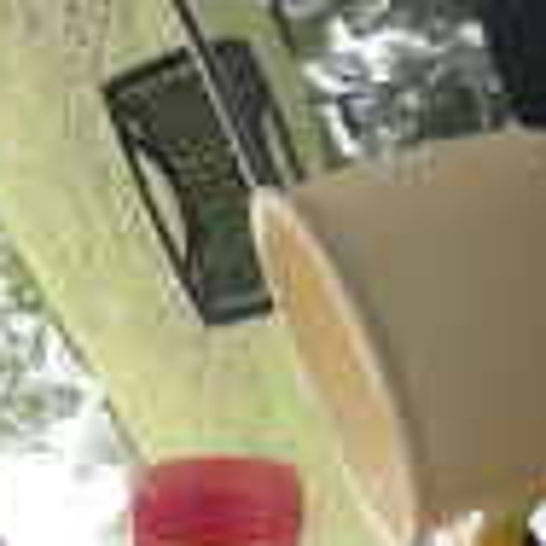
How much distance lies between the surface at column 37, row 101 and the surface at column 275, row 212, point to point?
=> 4.16 meters
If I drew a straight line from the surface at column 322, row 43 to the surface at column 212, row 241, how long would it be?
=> 0.63 meters
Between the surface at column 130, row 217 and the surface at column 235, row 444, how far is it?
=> 2.00 meters
